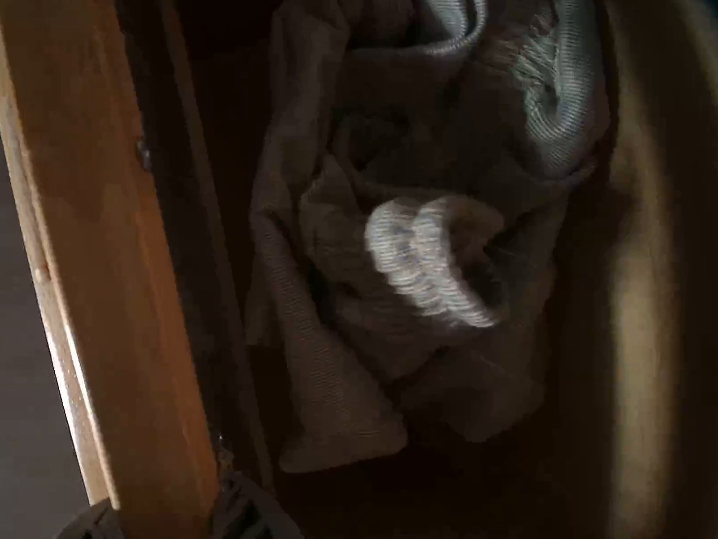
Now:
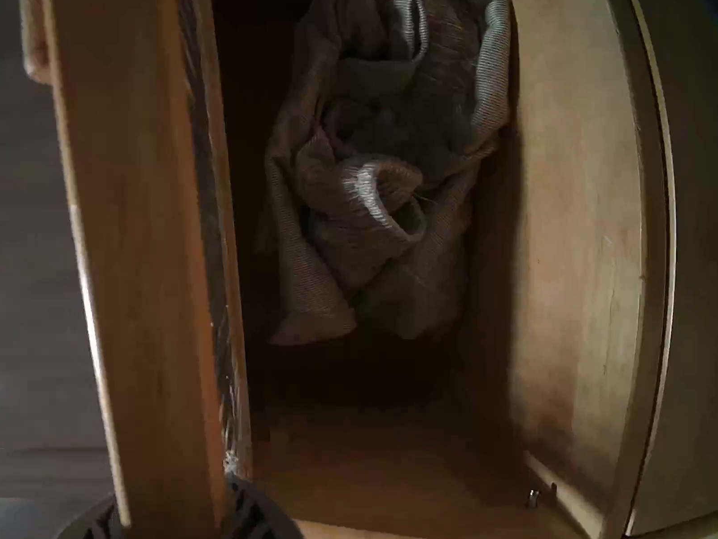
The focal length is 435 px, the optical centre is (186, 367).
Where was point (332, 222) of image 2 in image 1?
[365, 297]
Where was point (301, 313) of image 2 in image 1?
[329, 433]
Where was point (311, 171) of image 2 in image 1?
[326, 225]
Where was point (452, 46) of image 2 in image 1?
[516, 19]
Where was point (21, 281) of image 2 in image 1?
out of view
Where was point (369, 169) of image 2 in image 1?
[435, 217]
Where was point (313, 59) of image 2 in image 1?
[308, 55]
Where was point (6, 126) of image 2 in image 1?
out of view
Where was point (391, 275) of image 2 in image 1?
[453, 362]
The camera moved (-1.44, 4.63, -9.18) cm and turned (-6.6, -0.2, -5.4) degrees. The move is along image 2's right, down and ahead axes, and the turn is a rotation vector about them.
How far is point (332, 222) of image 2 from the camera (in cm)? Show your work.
Match in image 1: (365, 297)
Lens distortion: small
With the camera's turn undone = (365, 297) rotated by (6.6, 0.2, 5.4) degrees = (379, 262)
Shift in x = 379 - 332 = 47 px
Pixels from centre = 379 - 186 = 193 px
Depth = (focal length · move right - pixels from centre · move ahead) / shift = (435 · (-1.44) - 193 · (-9.18)) / 47 = (-626.4 - (-1771.74)) / 47 = 1145.34 / 47 = 24.4 cm
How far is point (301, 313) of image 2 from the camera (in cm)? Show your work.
Match in image 1: (329, 433)
Lens distortion: small
With the camera's turn undone = (329, 433) rotated by (6.6, 0.2, 5.4) degrees = (324, 396)
Shift in y = 396 - 313 = 83 px
Pixels from centre = 396 - 367 = 29 px
Depth = (focal length · move down - pixels from centre · move ahead) / shift = (435 · 4.63 - 29 · (-9.18)) / 83 = (2014.05 - (-266.22)) / 83 = 2280.27 / 83 = 27.5 cm
